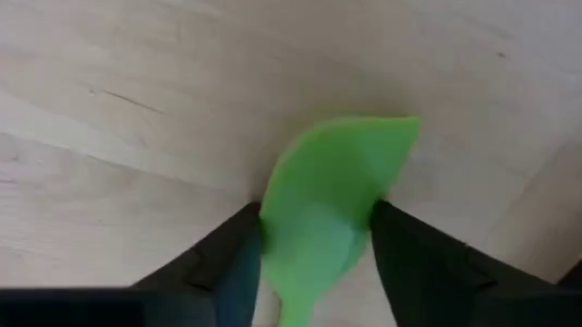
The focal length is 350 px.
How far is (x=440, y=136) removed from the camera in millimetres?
77

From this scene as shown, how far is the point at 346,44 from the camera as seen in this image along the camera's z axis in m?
0.07

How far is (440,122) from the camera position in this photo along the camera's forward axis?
7.5 cm

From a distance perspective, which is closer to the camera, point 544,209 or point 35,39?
point 35,39

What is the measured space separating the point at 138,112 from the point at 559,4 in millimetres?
83

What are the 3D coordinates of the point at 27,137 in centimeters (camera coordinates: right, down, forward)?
(-5.5, -0.5, 7.1)

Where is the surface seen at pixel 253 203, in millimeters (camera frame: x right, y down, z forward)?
(-9, 9, 82)

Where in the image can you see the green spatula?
[328, 207]

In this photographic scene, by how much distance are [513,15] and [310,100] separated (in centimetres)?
4.1

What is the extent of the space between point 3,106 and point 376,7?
7.5 cm

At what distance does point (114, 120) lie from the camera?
2.77 inches

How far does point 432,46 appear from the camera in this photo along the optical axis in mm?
68

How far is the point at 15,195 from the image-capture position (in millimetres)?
77

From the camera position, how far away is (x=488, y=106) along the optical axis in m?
0.07

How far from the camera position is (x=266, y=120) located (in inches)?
2.86

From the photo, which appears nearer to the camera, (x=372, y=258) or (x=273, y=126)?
(x=273, y=126)

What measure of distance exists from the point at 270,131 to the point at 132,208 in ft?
0.12
